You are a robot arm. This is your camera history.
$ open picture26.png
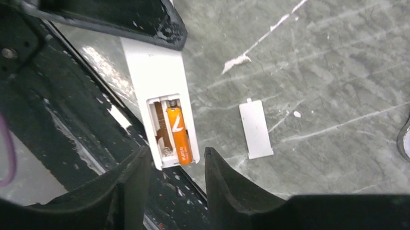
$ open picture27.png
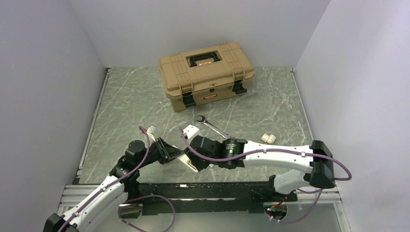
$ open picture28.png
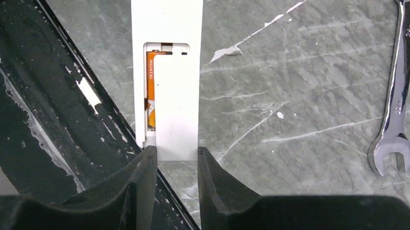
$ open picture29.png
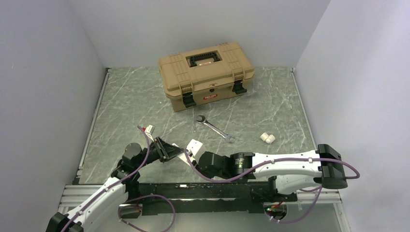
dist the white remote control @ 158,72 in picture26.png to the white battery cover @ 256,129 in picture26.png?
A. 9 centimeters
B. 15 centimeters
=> B. 15 centimeters
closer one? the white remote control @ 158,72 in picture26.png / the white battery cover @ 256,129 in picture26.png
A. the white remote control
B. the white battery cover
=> A. the white remote control
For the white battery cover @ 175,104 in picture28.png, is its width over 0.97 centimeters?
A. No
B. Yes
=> B. Yes
